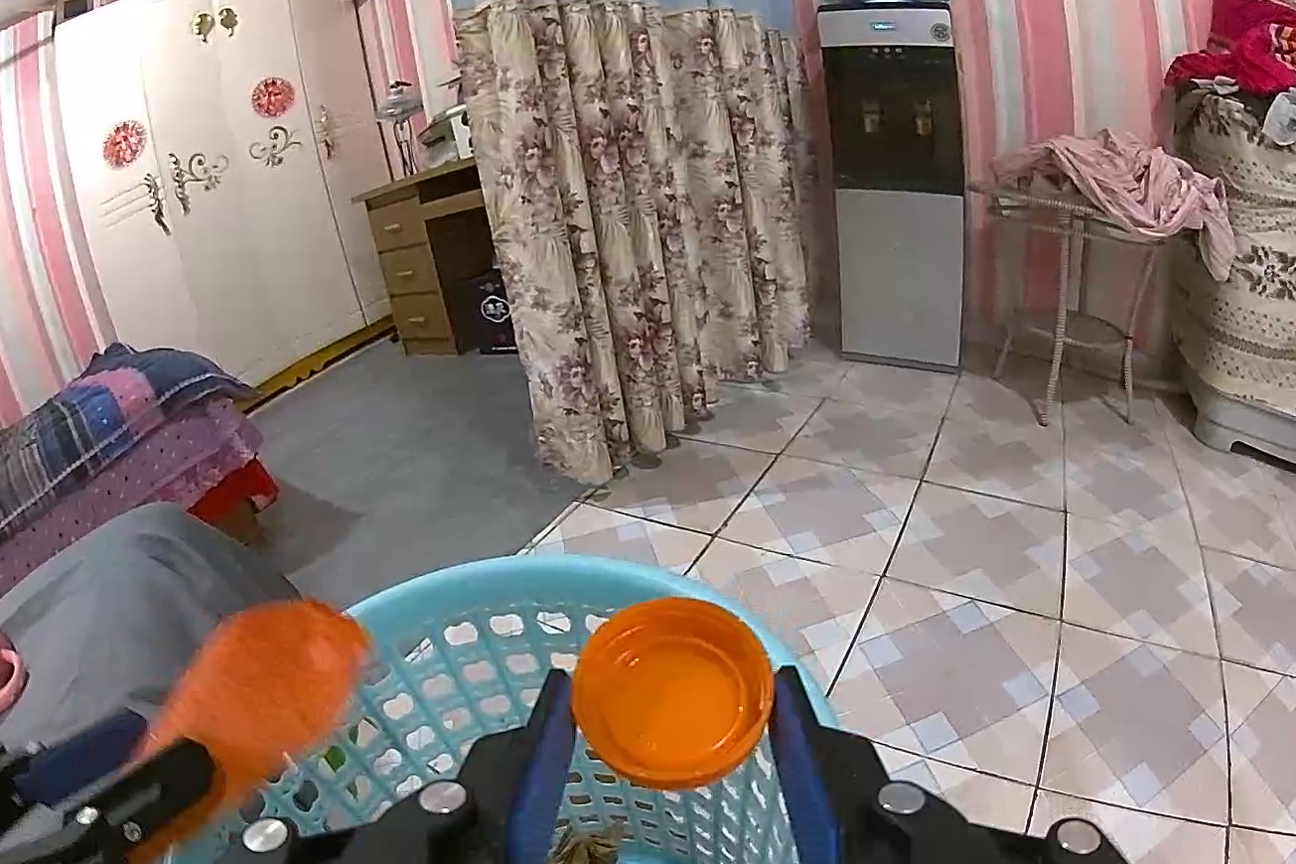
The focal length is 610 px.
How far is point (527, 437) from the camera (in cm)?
152.7
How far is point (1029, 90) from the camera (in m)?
1.175
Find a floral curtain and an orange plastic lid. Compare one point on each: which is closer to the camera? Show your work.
Floral curtain: pixel (637, 218), depth ≈ 103.2 cm
Orange plastic lid: pixel (671, 689), depth ≈ 12.5 cm
Compare the depths: 12.5 < 103.2
Answer: orange plastic lid
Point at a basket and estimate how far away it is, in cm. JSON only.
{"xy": [429, 606], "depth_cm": 26.3}
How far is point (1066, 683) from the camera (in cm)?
69.8
